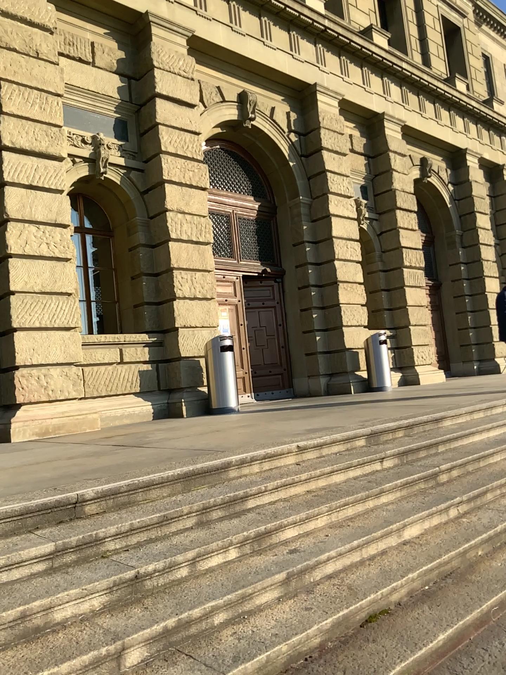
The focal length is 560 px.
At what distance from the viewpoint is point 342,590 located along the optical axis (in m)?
2.83

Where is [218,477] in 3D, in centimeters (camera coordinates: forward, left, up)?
(374, 22, -99)

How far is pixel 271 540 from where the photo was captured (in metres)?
3.12

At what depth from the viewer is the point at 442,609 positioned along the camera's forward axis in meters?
2.76

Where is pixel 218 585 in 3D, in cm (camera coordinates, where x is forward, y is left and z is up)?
(268, 16, -122)

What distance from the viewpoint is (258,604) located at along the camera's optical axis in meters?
2.62

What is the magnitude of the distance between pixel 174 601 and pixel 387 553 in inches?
52.6

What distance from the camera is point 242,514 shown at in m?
3.35

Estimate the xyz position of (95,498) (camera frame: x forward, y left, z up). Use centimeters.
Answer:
(317, 89, -95)

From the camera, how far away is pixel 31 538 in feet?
8.98

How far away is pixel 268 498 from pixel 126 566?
117 centimetres

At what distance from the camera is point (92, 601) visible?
95.7 inches

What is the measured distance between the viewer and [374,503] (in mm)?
3783

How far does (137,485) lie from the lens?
3438mm
